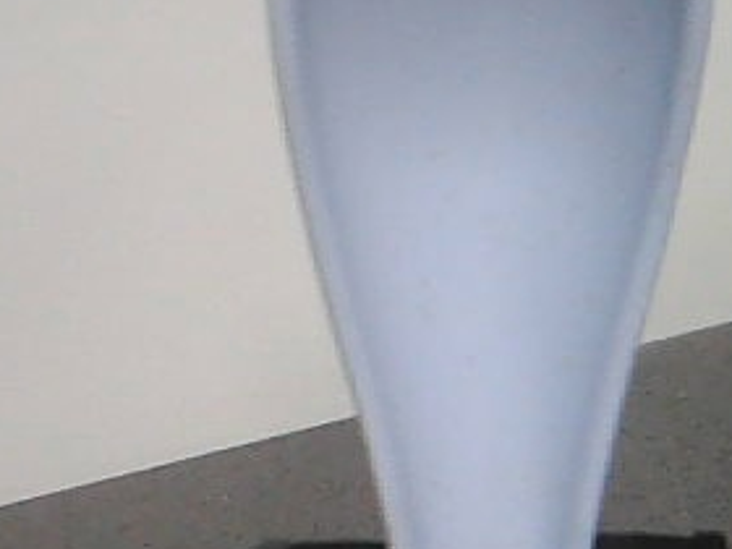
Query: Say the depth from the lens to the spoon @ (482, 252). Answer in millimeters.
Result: 104
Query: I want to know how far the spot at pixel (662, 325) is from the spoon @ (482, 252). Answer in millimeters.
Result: 651
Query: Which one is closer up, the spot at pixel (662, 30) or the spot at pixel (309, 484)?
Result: spot at pixel (662, 30)
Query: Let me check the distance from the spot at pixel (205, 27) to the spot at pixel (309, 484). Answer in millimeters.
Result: 236
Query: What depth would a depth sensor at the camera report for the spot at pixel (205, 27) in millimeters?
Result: 648
